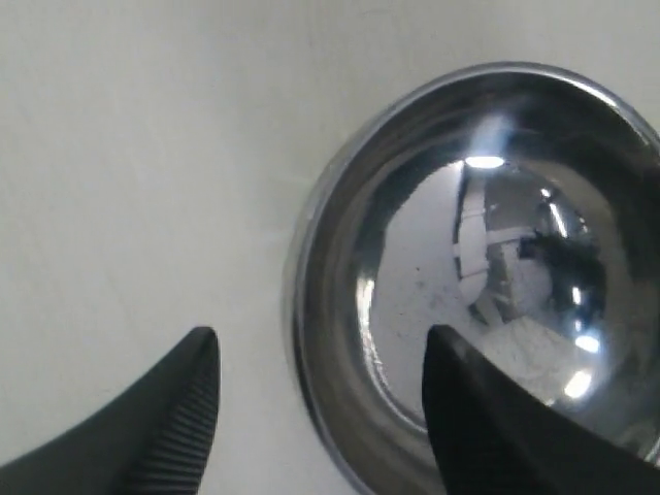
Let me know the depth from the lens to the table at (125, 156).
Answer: About 0.173 m.
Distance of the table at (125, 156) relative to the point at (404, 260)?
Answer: About 0.108 m.
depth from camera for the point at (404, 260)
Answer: Around 0.199 m.
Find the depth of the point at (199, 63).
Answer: 0.181 m.
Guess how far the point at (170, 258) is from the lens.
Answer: Somewhere near 0.177 m.
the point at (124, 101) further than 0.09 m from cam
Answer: Yes.
